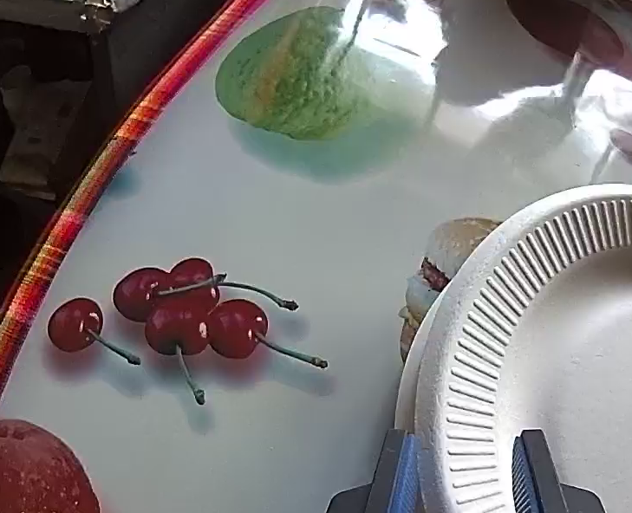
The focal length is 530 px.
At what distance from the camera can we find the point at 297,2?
248 millimetres

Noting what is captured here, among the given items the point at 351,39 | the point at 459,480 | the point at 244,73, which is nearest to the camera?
the point at 459,480

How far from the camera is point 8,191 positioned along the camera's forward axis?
1.581ft

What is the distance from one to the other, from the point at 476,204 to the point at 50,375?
159mm

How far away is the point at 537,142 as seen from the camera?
21.7 centimetres

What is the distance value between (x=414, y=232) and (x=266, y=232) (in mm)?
51

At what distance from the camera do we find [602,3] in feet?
1.037

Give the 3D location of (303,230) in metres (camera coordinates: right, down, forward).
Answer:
(-0.004, -0.009, 0.178)

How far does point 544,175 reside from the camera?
0.678 ft

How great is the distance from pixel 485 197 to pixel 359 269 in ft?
0.201

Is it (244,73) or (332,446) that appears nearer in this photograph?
(332,446)

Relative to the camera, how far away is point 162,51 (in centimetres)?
36.7

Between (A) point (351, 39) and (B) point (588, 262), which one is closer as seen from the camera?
(B) point (588, 262)

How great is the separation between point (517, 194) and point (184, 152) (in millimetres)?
128

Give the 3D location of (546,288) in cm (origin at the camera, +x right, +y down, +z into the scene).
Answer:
(6.7, 0.9, 14.6)

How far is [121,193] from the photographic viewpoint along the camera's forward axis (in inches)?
7.06

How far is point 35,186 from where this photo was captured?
1.520 ft

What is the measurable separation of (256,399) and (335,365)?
26 millimetres

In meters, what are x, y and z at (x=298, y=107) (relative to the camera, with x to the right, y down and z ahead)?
(-0.009, -0.059, 0.207)

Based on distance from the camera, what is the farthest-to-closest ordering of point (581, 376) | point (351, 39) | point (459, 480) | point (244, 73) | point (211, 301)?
point (351, 39) → point (244, 73) → point (211, 301) → point (581, 376) → point (459, 480)

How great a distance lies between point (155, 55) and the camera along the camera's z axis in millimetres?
360

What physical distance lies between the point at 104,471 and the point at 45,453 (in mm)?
20

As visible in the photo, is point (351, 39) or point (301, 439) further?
point (351, 39)
